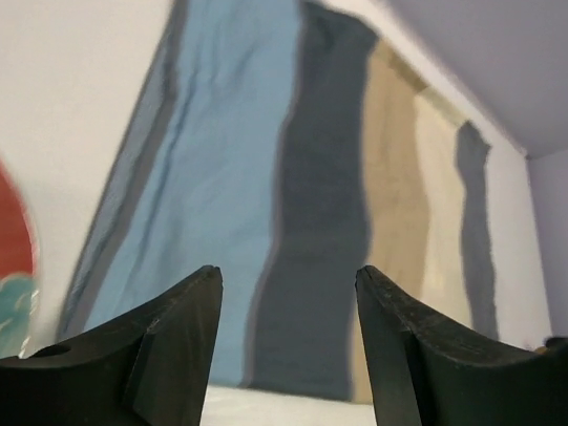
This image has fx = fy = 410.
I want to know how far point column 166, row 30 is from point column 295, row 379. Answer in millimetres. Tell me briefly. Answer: Approximately 281 mm.
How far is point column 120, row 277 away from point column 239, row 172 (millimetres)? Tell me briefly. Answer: Straight line: 122 mm.
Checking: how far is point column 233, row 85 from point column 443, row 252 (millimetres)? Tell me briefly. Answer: They're about 329 mm apart.
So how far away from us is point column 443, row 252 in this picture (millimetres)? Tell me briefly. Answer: Roughly 505 mm from the viewpoint.
